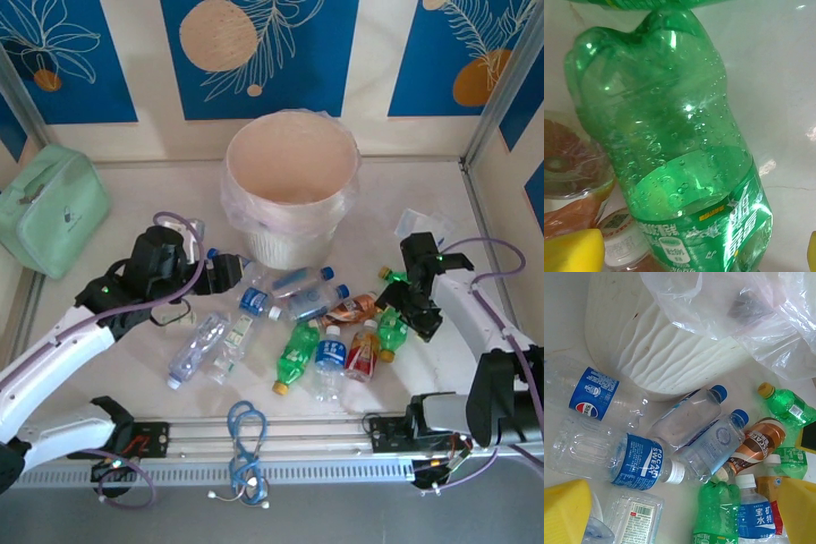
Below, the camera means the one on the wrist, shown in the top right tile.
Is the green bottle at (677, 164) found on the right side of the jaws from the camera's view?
Nope.

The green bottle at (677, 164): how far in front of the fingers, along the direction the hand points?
19 mm.

